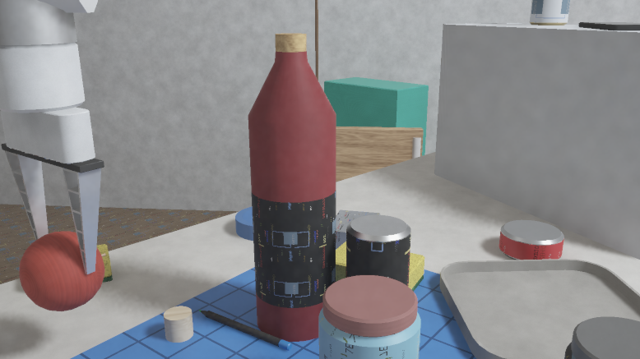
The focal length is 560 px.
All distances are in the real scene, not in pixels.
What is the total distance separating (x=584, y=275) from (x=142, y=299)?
1.831 ft

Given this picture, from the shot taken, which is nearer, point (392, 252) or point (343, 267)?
point (392, 252)

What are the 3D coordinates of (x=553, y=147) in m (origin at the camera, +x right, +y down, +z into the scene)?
(0.370, -0.051, 0.877)

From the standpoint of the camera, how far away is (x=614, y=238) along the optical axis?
79.8 cm

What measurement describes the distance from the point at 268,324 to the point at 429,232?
1.200 feet

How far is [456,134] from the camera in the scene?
3.561ft

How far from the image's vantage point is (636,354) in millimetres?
392

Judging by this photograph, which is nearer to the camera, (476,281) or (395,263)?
(395,263)

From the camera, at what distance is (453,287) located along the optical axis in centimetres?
68.7

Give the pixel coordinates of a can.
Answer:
(531, 240)

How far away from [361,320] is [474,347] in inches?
7.93

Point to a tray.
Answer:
[538, 310]

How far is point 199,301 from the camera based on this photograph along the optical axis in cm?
66.5

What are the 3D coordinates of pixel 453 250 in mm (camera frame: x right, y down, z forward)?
(194, 102, 802)

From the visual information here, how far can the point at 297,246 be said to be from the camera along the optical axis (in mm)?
552

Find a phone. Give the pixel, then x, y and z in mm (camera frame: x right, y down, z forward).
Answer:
(623, 26), at (423, -213, 770)

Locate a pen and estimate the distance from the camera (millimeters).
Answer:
(248,329), 594 millimeters

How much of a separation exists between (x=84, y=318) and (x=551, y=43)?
756mm

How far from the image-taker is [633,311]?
2.065 feet

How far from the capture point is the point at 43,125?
1.549ft
